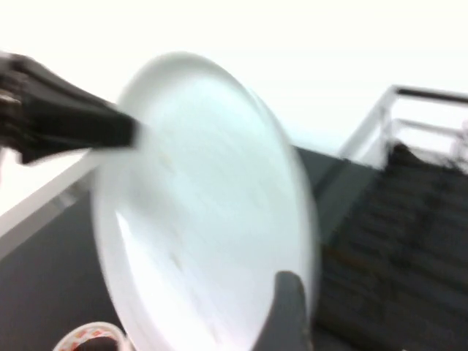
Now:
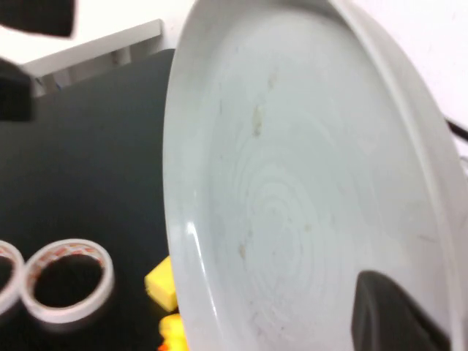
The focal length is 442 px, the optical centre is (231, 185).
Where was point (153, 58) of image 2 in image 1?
hidden
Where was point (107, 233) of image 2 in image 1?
hidden
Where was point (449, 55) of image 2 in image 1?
[427, 37]
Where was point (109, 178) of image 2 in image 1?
hidden
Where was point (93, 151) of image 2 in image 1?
hidden
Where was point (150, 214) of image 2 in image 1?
hidden
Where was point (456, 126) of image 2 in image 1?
[457, 95]
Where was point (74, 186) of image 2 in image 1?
hidden
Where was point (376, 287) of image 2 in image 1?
on the gripper
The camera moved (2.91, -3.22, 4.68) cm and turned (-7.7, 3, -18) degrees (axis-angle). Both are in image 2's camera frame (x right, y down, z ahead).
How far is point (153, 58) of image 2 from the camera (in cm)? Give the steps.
Same point in image 1: hidden, so can't triangulate
Estimated depth ≈ 74.4 cm
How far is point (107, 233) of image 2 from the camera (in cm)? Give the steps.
Same point in image 1: hidden, so can't triangulate
Estimated depth ≈ 51.6 cm
